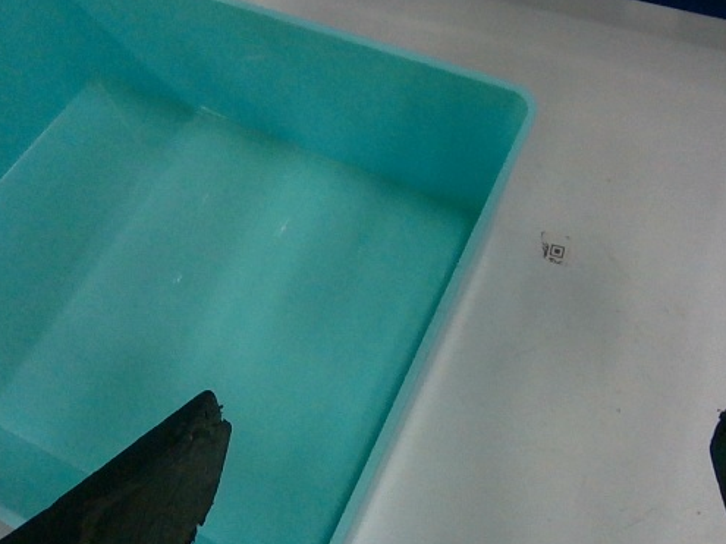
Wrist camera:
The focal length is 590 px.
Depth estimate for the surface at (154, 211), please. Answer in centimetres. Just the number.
37.6
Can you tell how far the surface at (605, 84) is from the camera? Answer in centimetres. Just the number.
39.8
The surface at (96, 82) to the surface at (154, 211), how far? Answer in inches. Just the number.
4.8
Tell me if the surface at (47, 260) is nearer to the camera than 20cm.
no
